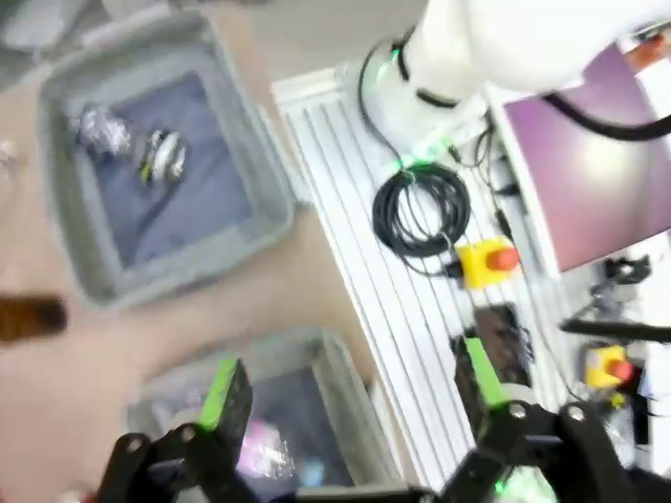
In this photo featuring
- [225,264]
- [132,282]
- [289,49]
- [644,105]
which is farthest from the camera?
[289,49]

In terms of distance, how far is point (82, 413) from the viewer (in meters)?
0.348

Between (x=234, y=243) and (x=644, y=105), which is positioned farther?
(x=644, y=105)

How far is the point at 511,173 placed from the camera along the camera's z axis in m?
0.622

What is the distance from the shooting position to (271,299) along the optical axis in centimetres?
40.2

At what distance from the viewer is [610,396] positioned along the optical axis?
0.622 meters

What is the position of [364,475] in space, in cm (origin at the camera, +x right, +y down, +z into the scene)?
(3.2, 25.1, 38.8)

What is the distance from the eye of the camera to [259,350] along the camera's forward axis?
0.321 m

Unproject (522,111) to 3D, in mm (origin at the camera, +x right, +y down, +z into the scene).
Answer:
(329, -257, 583)

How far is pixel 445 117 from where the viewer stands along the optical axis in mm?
476

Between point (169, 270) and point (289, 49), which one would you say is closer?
point (169, 270)

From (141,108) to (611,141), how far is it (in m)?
0.762

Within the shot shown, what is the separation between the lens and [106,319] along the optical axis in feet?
1.199

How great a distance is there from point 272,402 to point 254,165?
0.259 m

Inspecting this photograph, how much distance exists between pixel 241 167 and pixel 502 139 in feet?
1.492

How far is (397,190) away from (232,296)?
0.299 meters

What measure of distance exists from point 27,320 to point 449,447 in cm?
63.2

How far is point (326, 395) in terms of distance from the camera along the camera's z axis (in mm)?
393

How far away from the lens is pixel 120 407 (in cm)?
35.9

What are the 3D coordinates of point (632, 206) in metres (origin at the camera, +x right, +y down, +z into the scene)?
(0.549, -0.093, 0.548)

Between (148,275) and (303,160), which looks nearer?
(148,275)

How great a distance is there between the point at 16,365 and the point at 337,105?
60.2 cm

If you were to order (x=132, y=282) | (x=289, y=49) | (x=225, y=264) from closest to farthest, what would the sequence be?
(x=225, y=264) → (x=132, y=282) → (x=289, y=49)
